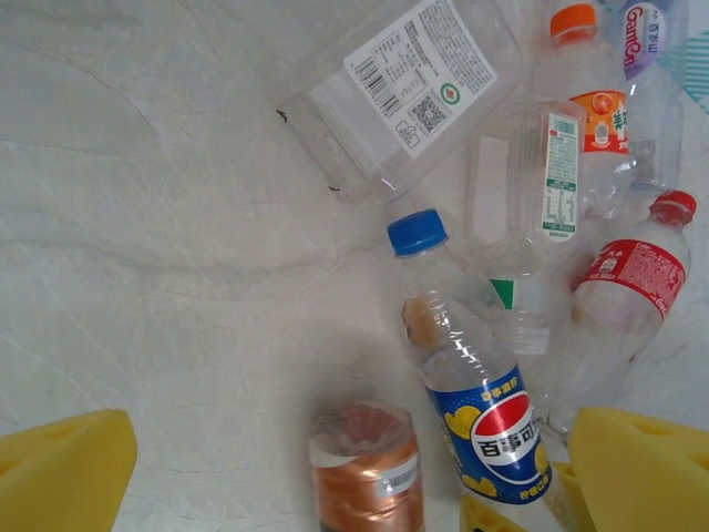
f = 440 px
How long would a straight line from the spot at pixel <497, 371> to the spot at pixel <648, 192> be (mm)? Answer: 229
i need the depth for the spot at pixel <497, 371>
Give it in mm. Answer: 244
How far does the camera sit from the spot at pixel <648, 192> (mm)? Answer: 352
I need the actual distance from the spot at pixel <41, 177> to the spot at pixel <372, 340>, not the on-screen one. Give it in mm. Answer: 193
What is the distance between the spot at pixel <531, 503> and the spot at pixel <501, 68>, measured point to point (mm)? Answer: 257
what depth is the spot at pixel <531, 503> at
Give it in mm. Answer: 254
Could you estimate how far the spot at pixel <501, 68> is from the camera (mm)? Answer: 255
